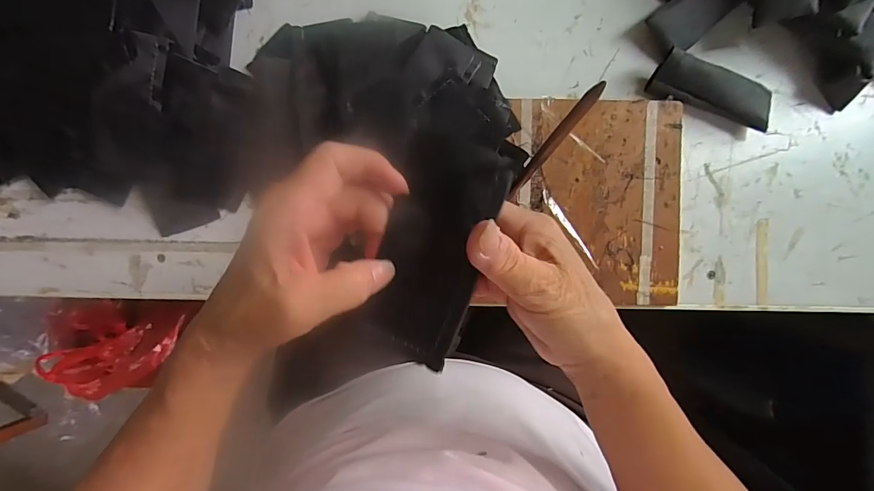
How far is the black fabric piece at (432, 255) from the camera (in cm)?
21.2
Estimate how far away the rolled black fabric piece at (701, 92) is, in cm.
35.5
